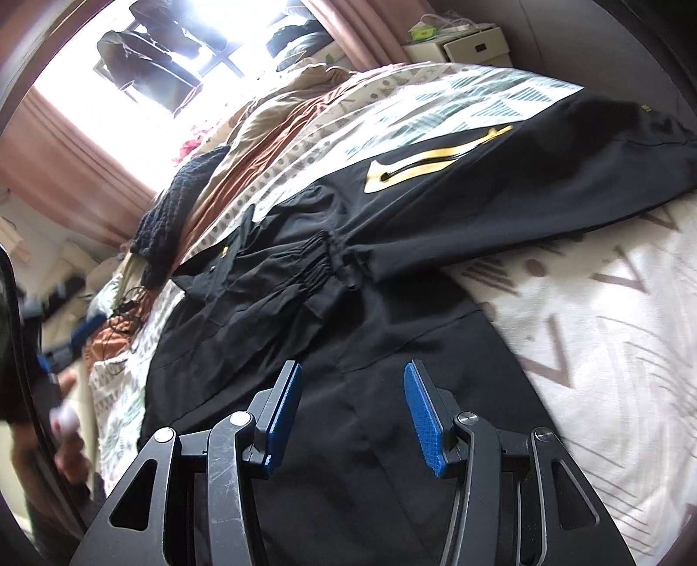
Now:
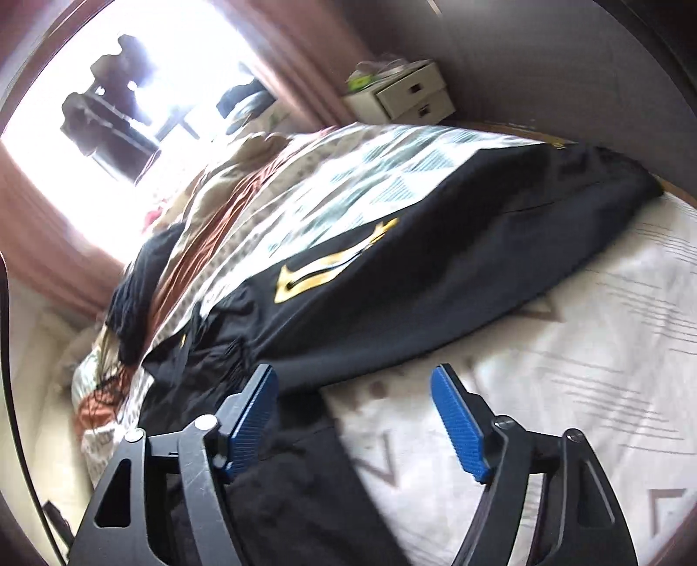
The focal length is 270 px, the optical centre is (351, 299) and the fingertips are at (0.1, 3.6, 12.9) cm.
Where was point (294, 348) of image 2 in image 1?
[404, 229]
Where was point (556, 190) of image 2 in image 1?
[651, 138]
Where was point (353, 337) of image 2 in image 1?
[488, 216]
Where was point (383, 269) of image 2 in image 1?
[508, 162]
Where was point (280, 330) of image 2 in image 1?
[379, 215]
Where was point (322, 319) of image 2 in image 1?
[440, 201]
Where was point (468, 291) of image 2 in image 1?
[606, 187]
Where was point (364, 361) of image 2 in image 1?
[509, 236]
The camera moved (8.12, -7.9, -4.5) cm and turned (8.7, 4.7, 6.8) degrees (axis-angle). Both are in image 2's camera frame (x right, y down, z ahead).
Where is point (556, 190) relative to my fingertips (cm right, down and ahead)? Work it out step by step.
Match in image 1: (651, 138)
Lens distortion: too large to triangulate
Depth ≈ 18.3 cm
Right of the camera ≈ 19.2 cm
Down from the camera ≈ -10.2 cm
From the fingertips = (right, down, depth) - fingertips = (19.2, -10.2, 18.3) - (0.1, 3.6, 12.9) = (19.1, -13.8, 5.4) cm
Would closing now pinch that exact spot? no
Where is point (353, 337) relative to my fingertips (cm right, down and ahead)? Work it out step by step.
Match in image 1: (488, 216)
Lens distortion: too large to triangulate
Depth ≈ 22.7 cm
Right of the camera = (x - centre x) × depth / focal length = (353 - 351) × 22.7 / 270 = 0.2 cm
Down from the camera = (y - centre y) × depth / focal length = (337 - 299) × 22.7 / 270 = 3.2 cm
From the fingertips = (right, down, depth) - fingertips = (0.2, 3.2, 22.7) - (0.1, 3.6, 12.9) = (0.1, -0.4, 9.8) cm
Would closing now pinch that exact spot? no
